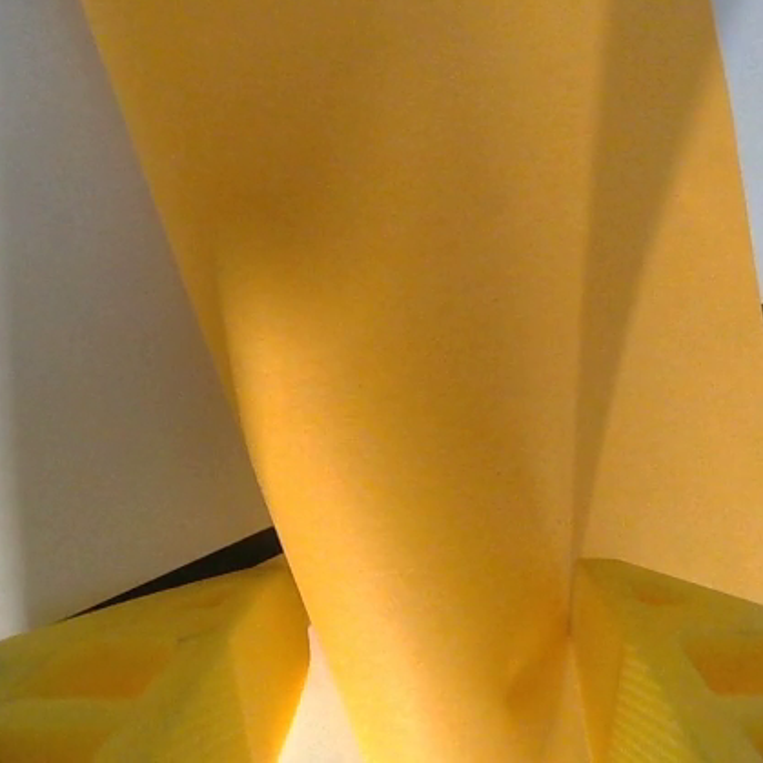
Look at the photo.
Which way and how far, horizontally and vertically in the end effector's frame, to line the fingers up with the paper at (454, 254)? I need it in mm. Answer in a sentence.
In the gripper's own frame, pointing the fingers straight at the paper at (454, 254) calls for a shift of 4mm right and 40mm up.
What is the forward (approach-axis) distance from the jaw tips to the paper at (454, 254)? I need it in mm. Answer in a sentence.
The paper at (454, 254) lies ahead of the gripper tips, along the gripper axis, by 19mm.
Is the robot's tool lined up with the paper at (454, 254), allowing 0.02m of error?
No
